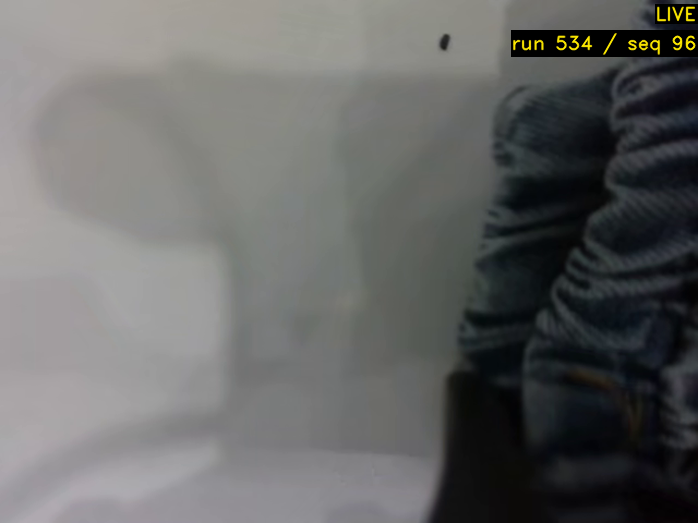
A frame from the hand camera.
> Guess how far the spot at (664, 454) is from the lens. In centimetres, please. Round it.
12 centimetres.
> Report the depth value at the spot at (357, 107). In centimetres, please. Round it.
13 centimetres.
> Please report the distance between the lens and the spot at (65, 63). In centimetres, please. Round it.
12 centimetres.
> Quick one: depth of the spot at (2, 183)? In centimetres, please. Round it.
12 centimetres.
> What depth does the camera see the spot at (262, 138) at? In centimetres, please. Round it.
13 centimetres.
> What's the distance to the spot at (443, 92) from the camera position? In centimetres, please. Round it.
13 centimetres.
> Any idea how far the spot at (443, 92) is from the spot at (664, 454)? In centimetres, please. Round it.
8 centimetres.
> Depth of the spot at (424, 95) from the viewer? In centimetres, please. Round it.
13 centimetres.
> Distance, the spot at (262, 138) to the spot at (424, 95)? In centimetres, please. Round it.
3 centimetres.
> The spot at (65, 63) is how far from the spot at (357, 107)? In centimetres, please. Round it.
5 centimetres.
